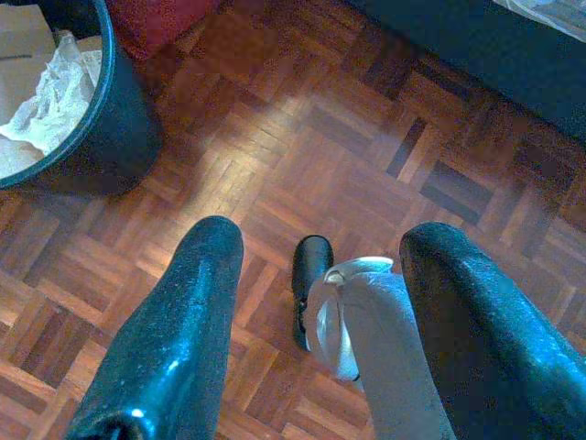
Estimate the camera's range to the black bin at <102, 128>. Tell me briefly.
It's about 0.400 m away.
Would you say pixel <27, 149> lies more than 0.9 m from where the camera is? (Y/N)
N
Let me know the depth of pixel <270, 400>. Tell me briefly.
Approximately 0.640 m.
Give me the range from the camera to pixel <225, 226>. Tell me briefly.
That's 0.095 m.
